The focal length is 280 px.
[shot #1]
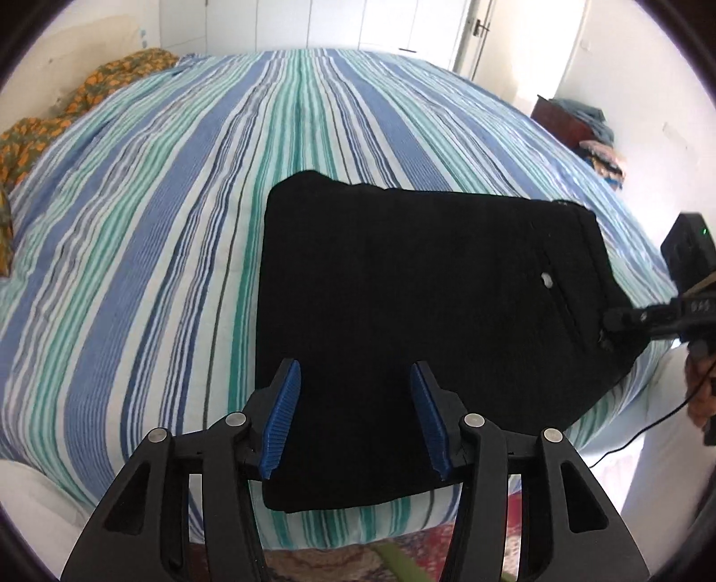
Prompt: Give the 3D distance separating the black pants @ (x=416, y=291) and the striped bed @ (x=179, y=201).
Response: The distance is about 27.2 cm.

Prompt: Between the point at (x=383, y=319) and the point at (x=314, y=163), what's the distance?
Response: approx 25.9 cm

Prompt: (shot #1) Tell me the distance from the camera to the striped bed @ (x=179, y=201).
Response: 25.0 cm from the camera.

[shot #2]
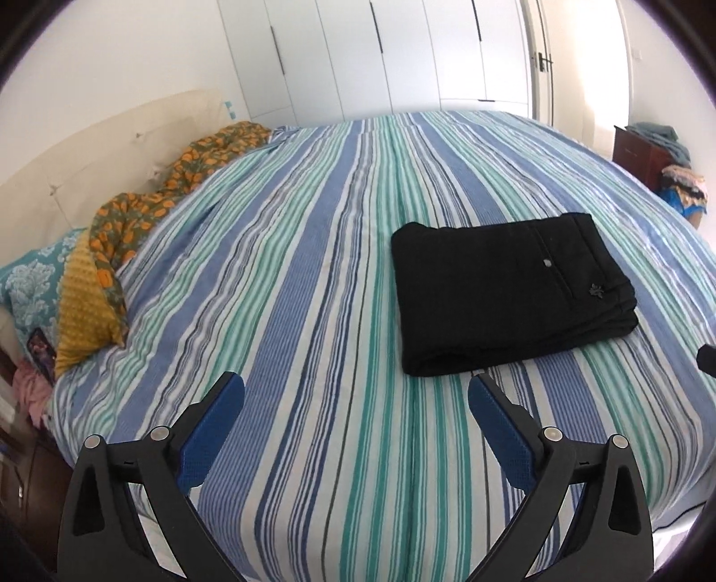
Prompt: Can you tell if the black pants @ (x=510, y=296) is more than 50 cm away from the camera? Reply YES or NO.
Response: NO

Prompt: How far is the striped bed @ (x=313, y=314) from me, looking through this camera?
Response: The depth is 35.0 cm.

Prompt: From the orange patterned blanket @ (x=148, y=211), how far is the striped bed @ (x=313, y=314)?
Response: I get 61.4 cm.

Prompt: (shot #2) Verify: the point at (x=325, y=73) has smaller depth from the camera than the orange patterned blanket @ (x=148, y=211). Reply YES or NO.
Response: NO

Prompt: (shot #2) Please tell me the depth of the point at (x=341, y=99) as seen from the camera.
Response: Maybe 173.8 cm.

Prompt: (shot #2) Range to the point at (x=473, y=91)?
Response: Estimated at 157.3 cm.

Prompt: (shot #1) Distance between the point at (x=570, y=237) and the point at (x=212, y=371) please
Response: They're about 29.3 cm apart.

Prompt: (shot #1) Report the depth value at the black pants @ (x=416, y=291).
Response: I'd say 15.3 cm.

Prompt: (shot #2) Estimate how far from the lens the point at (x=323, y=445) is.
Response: Close to 22.1 cm.

